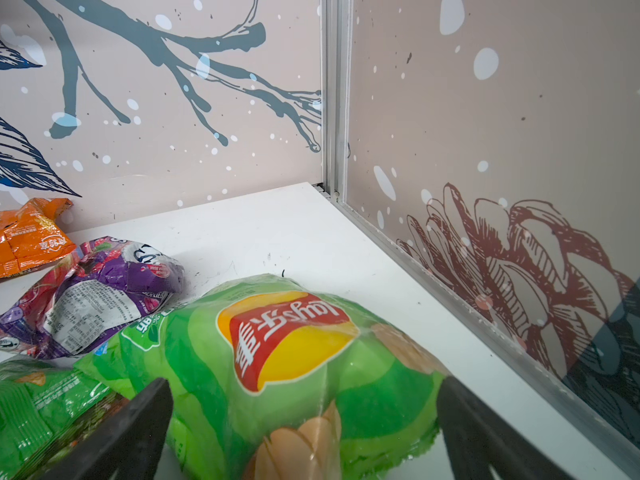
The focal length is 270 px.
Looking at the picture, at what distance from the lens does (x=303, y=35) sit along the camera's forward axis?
1.404 feet

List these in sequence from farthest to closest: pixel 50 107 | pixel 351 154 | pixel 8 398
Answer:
pixel 351 154, pixel 50 107, pixel 8 398

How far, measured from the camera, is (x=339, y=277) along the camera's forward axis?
0.315 meters

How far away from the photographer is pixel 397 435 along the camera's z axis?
0.383ft

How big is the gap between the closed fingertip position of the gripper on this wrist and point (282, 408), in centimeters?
1.8

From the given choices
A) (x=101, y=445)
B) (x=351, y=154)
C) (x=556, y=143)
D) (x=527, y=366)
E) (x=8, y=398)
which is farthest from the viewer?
(x=351, y=154)

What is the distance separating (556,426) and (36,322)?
0.370m

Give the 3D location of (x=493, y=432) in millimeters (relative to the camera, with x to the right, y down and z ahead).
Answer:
(44, 46, 72)

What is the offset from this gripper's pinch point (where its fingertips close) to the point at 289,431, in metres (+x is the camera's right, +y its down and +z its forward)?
(-0.006, 0.016, 0.004)

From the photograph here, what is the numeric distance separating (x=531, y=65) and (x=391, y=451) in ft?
0.871

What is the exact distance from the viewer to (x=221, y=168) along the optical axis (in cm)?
47.1

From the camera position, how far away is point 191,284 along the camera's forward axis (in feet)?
1.002

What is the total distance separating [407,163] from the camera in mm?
370

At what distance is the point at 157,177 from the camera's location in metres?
0.431

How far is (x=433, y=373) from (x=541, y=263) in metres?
0.187

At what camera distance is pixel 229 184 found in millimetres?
488

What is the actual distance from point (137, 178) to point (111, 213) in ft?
0.229

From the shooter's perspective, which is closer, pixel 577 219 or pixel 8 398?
pixel 8 398

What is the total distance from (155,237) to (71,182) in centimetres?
15.6

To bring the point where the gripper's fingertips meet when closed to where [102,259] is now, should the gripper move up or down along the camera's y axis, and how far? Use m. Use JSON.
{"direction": "up", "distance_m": 0.035}

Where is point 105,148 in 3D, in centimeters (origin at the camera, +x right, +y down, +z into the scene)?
(-32.4, -12.9, 38.5)

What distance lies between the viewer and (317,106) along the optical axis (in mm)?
491

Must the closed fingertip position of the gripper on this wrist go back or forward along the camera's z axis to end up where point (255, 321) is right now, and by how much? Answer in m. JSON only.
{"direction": "forward", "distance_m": 0.039}

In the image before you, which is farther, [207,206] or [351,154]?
[351,154]

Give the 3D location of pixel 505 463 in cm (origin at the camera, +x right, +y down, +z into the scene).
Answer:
(4.4, 5.0, 6.8)

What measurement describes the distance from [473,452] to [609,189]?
0.212 metres

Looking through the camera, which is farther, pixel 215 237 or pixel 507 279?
pixel 215 237
